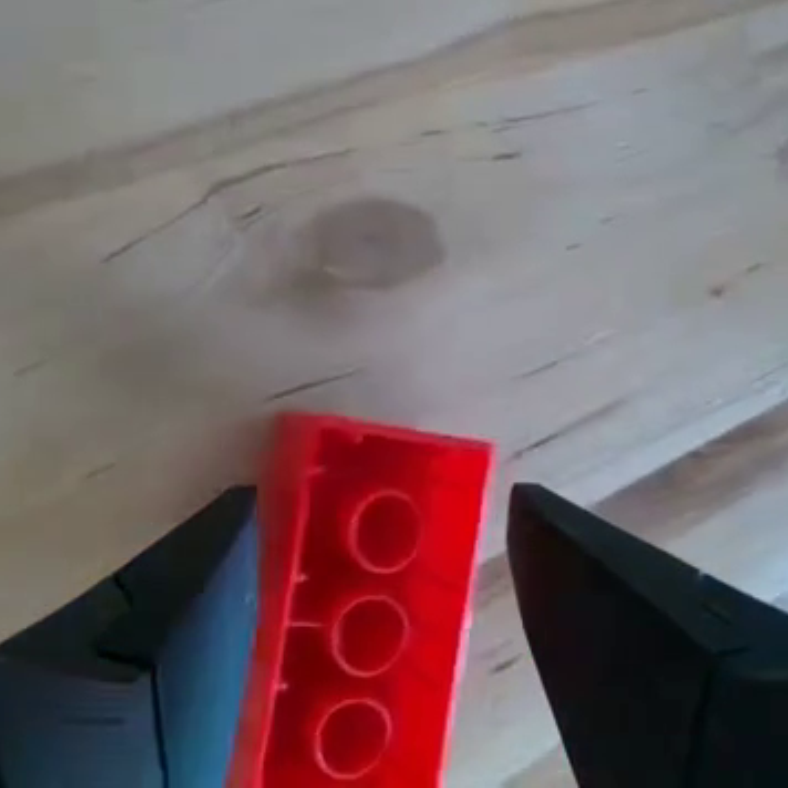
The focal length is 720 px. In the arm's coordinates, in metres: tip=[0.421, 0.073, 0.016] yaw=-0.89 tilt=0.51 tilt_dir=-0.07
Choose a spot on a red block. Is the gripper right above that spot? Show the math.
Red block: pixel (370, 496)
Where the gripper would land: (357, 502)
Error right in the picture ≈ 0.002 m
Error up in the picture ≈ 0.001 m
Picture right, in the arm's axes = (cos(yaw), sin(yaw)) = (cos(-0.89), sin(-0.89)) = (0.629, -0.777)
Picture up, in the arm's axes = (-sin(yaw), cos(yaw)) = (0.777, 0.629)
Move = error right × picture right + error up × picture up = 0.002 × (0.629, -0.777) + 0.001 × (0.777, 0.629) = (0.002, -0.001) m
Goal = tip + move = (0.421, 0.073) + (0.002, -0.001) = (0.423, 0.072) m
Length of the move = √(0.002² + (-0.001)²) = 0.002 m
Lined up (within 0.02 m)? 0.002 < 0.02, so yes
